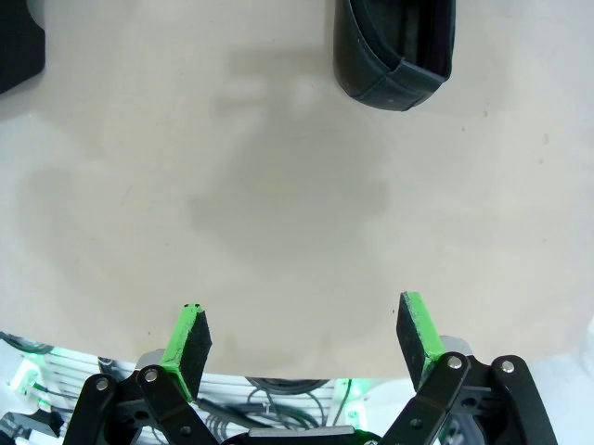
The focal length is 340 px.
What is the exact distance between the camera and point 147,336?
1.047 ft

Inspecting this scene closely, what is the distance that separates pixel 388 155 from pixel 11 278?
426mm

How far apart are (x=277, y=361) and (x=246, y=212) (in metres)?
0.165

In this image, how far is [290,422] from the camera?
577 mm

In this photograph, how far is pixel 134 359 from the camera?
333 mm

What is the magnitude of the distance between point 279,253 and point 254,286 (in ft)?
0.131

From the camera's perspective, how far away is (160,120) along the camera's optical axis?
0.238m

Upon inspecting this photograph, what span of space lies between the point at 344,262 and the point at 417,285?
77 mm

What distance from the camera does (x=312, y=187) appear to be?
265mm

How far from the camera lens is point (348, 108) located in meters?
0.241

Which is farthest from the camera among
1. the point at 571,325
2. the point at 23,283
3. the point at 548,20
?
the point at 571,325

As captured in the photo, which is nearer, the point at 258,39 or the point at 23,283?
the point at 258,39

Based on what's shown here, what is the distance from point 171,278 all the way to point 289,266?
110 mm

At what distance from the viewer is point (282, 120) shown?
0.800 ft

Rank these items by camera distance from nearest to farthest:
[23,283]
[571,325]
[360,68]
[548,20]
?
1. [360,68]
2. [548,20]
3. [23,283]
4. [571,325]

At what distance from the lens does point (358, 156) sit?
256mm

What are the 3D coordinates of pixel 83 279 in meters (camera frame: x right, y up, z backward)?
(-0.217, -0.049, -0.291)

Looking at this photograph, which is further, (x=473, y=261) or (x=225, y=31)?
(x=473, y=261)

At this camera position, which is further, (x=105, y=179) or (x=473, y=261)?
(x=473, y=261)

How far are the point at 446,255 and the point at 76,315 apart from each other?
1.286 ft

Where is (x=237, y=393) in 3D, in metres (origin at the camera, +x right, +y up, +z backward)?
(-0.110, -0.293, -0.552)

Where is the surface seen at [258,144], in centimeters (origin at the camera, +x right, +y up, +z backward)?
(-3.0, 6.6, -25.0)

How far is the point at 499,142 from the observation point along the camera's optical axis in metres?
0.253
